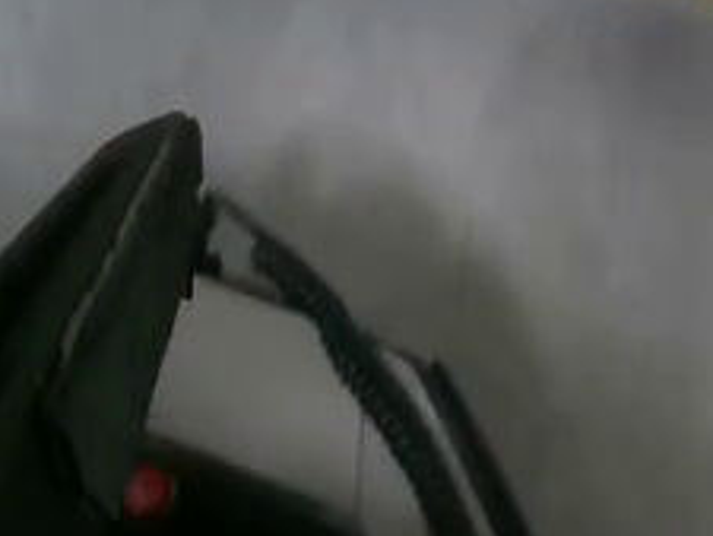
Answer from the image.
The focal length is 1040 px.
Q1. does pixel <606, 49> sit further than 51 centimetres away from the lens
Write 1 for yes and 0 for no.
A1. 1

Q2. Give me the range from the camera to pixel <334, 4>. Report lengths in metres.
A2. Approx. 0.891 metres.

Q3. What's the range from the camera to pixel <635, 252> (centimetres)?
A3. Approx. 76.8 centimetres.

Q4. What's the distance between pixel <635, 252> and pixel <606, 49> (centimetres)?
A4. Approx. 16.7 centimetres.

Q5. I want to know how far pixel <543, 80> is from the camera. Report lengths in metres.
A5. Approx. 0.815 metres.

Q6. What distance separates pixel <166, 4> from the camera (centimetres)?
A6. Approx. 94.9 centimetres.

